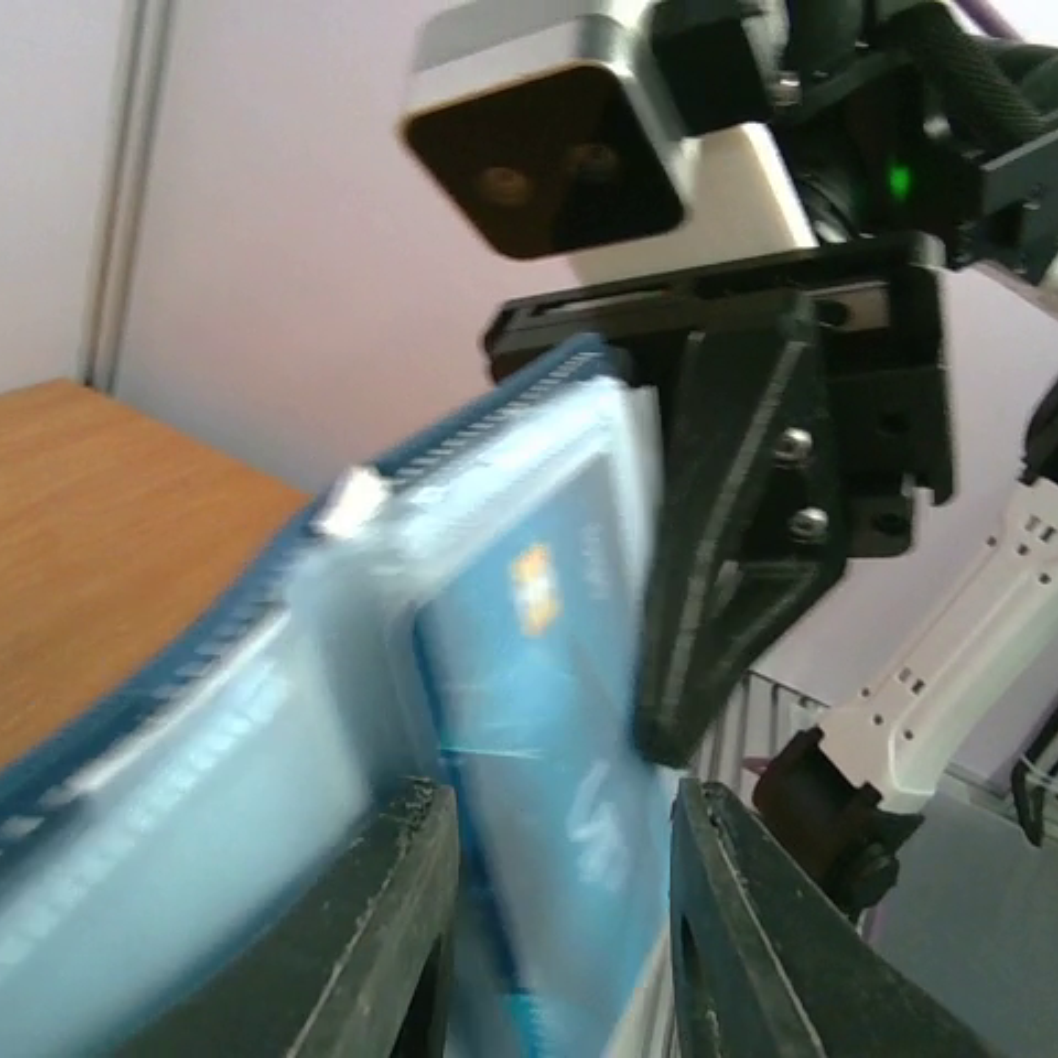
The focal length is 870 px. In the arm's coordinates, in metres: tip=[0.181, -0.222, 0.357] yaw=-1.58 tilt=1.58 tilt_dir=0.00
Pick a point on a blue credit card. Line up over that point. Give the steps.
Blue credit card: at (527, 640)
Going straight down, the gripper lands at: (514, 928)
Error right in the image ~ -0.009 m
Error up in the image ~ 0.018 m
Image right, in the arm's axes = (cos(yaw), sin(yaw)) = (cos(-1.58), sin(-1.58)) = (-0.009, -1.000)
Image up, in the arm's axes = (-sin(yaw), cos(yaw)) = (1.000, -0.009)
Move = error right * image right + error up * image up = -0.009 * (-0.009, -1.000) + 0.018 * (1.000, -0.009) = (0.018, 0.009) m
Goal = tip + move = (0.181, -0.222) + (0.018, 0.009) = (0.199, -0.213) m
Length of the move = sqrt(0.018**2 + 0.009**2) = 0.02012 m
Lined up already (within 0.02 m)? 0.02012 >= 0.02, so no
